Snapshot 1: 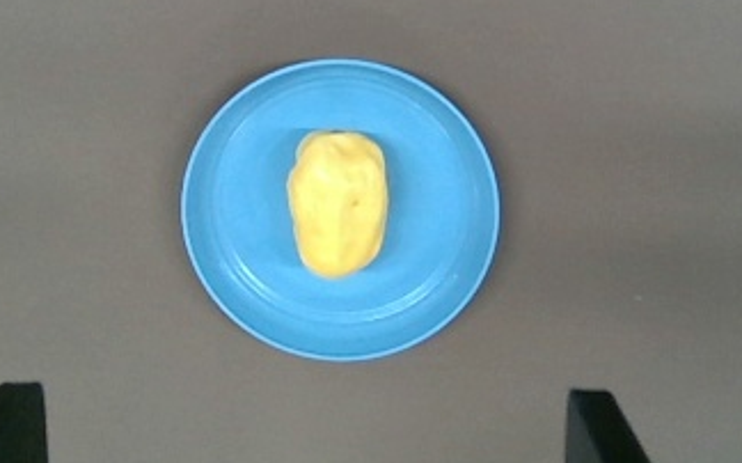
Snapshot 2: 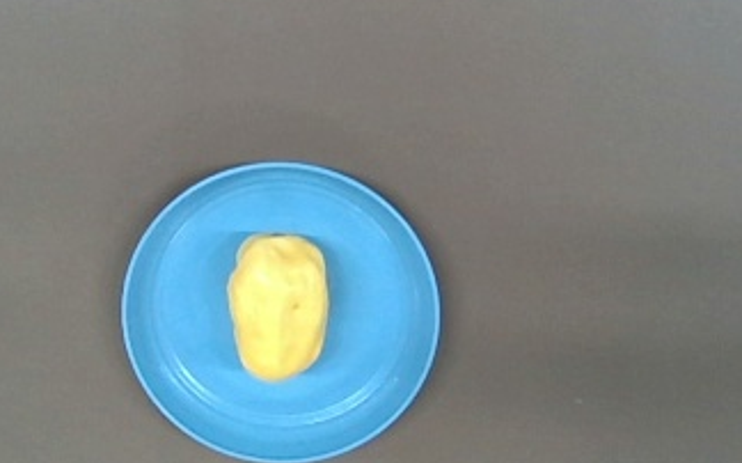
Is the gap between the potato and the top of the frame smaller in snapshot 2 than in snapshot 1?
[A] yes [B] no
B
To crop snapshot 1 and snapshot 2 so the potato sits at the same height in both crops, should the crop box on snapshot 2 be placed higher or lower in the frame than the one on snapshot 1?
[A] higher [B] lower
B
